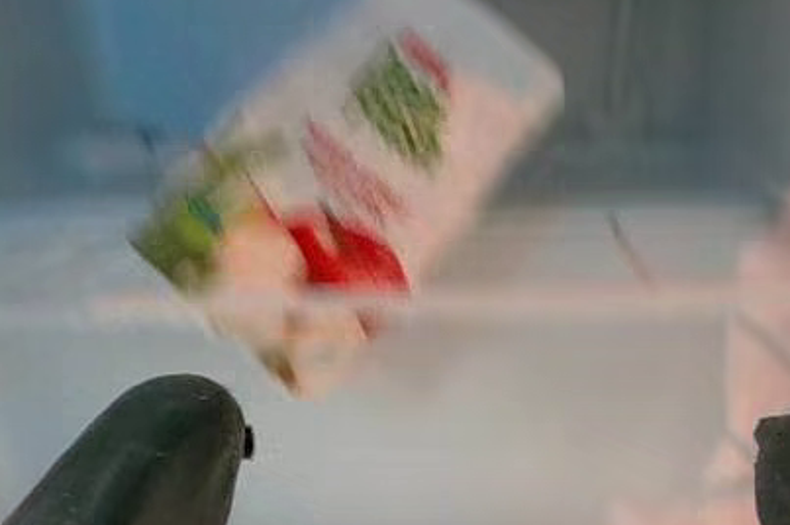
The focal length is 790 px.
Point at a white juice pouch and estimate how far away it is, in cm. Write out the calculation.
Pixel: (336, 183)
Opposite edges: (214, 328), (481, 7)
Apparent span = sqrt((481 - 214)^2 + (328 - 7)^2) = 418 px
Actual span ≈ 11.8 cm
Depth = focal length * actual span / apparent span = 790 * 11.8 / 418 = 22.3 cm
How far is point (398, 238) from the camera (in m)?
0.222
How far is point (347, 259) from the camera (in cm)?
21.8
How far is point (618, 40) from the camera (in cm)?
39.0
